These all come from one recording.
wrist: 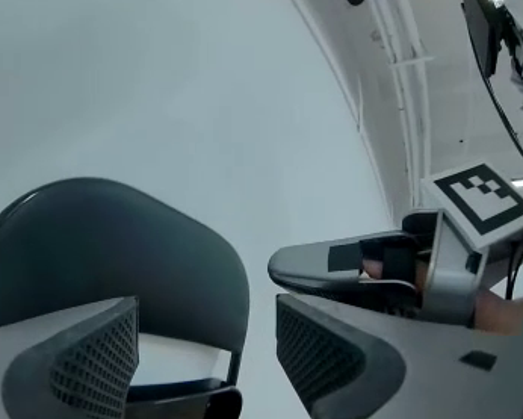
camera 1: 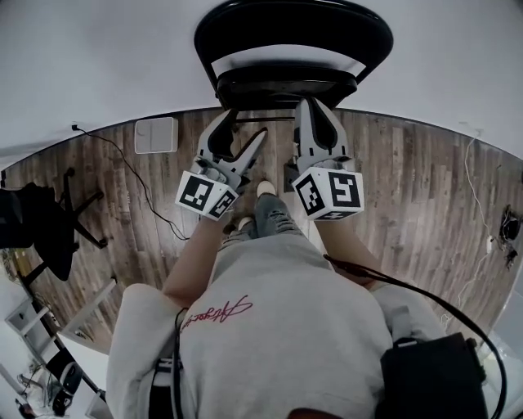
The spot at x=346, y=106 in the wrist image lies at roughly 131.8 cm from the camera.
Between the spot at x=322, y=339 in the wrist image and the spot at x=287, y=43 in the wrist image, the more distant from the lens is the spot at x=287, y=43 in the wrist image.
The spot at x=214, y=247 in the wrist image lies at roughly 36.8 cm from the camera.
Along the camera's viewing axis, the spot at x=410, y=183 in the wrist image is 292.0 cm out.
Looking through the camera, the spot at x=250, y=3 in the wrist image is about 53.2 cm away.
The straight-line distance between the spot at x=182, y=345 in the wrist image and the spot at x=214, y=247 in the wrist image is 17.2 cm.
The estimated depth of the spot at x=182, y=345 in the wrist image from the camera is 33.0 cm.
